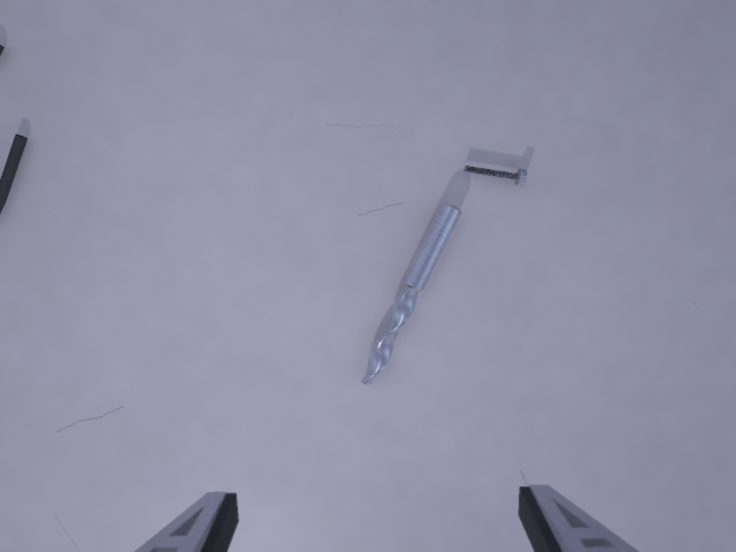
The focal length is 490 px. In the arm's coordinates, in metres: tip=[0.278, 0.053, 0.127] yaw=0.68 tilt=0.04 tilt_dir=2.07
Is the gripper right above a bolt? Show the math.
Bolt: at (518, 176)
Going straight down, the gripper lands at: (371, 337)
Offset right in the picture ≈ 0.064 m
Offset up in the picture ≈ 0.072 m
Picture right, in the arm's axes = (cos(yaw), sin(yaw)) = (cos(0.68), sin(0.68)) = (0.778, 0.629)
Picture up, in the arm's axes = (-sin(yaw), cos(yaw)) = (-0.629, 0.778)
Move = offset right × picture right + offset up × picture up = 0.064 × (0.778, 0.629) + 0.072 × (-0.629, 0.778) = (0.005, 0.096) m
New position = tip + move = (0.278, 0.053) + (0.005, 0.096) = (0.283, 0.149) m
Length of the move = √(0.005² + 0.096²) = 0.096 m
Lined up (within 0.02 m)? 0.096 ≥ 0.02, so no
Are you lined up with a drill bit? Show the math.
Drill bit: at (413, 284)
Going straight down, the gripper lands at: (371, 337)
Offset right in the picture ≈ 0.019 m
Offset up in the picture ≈ 0.026 m
Picture right, in the arm's axes = (cos(yaw), sin(yaw)) = (cos(0.68), sin(0.68)) = (0.778, 0.629)
Picture up, in the arm's axes = (-sin(yaw), cos(yaw)) = (-0.629, 0.778)
Move = offset right × picture right + offset up × picture up = 0.019 × (0.778, 0.629) + 0.026 × (-0.629, 0.778) = (-0.002, 0.032) m
New position = tip + move = (0.278, 0.053) + (-0.002, 0.032) = (0.276, 0.085) m
Length of the move = √((-0.002)² + 0.032²) = 0.032 m
Lined up (within 0.02 m)? 0.032 ≥ 0.02, so no
